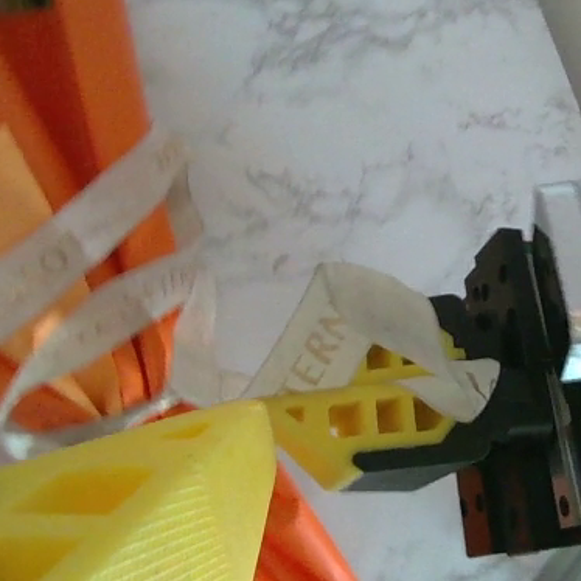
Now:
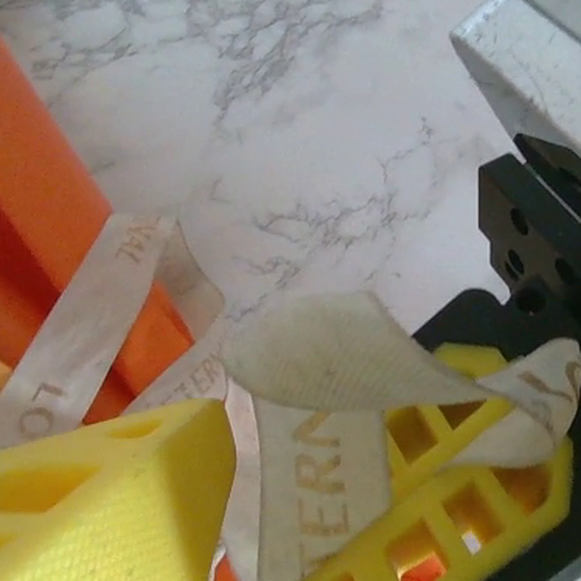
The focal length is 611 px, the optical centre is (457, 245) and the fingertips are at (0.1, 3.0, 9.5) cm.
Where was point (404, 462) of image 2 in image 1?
[366, 367]
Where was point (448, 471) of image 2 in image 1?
[390, 385]
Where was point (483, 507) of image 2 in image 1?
[395, 414]
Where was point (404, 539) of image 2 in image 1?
[343, 407]
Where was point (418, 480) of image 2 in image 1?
[369, 381]
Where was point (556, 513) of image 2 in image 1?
[434, 439]
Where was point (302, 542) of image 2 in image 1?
[287, 376]
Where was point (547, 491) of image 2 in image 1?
[435, 425]
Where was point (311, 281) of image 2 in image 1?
[273, 238]
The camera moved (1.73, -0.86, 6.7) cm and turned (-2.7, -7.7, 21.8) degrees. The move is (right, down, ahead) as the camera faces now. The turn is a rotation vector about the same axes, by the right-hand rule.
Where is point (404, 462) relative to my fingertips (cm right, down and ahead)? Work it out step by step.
Same point in image 1: (366, 367)
Lens distortion: small
With the camera's turn undone = (366, 367) rotated by (2.7, 7.7, -21.8) degrees = (493, 347)
Parallax in y = 347 - 462 = -115 px
Pixels from centre = 347 - 245 = 102 px
Depth = (focal length * move down - pixels from centre * move ahead) / parallax = (611 * (-0.86) - 102 * 6.7) / (-115) = (-525.46 - 683.4) / (-115) = -1208.86 / (-115) = 10.5 cm
Right of the camera = (x - centre x) * depth / focal length = (404 - 457) * 10.5 / 611 = -0.9 cm
Down from the camera = (y - centre y) * depth / focal length = (462 - 245) * 10.5 / 611 = 3.7 cm
Offset = (right, down, depth) - fingertips = (-0.9, 3.7, 10.5) - (0.1, 3.0, 9.5) = (-1.0, 0.7, 1.0) cm
Would the fingertips close on that exact spot? maybe
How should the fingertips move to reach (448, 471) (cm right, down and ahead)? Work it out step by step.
Same point in image 1: (390, 385)
Lens distortion: small
With the camera's turn undone = (390, 385) rotated by (2.7, 7.7, -21.8) degrees = (521, 355)
Parallax in y = 355 - 471 = -116 px
Pixels from centre = 355 - 245 = 110 px
Depth = (focal length * move down - pixels from centre * move ahead) / parallax = (611 * (-0.86) - 110 * 6.7) / (-116) = (-525.46 - 737) / (-116) = -1262.46 / (-116) = 10.9 cm
Right of the camera = (x - centre x) * depth / focal length = (448 - 457) * 10.9 / 611 = -0.2 cm
Down from the camera = (y - centre y) * depth / focal length = (471 - 245) * 10.9 / 611 = 4.0 cm
Offset = (right, down, depth) - fingertips = (-0.2, 4.0, 10.9) - (0.1, 3.0, 9.5) = (-0.3, 1.0, 1.4) cm
Would the fingertips close on that exact spot? maybe
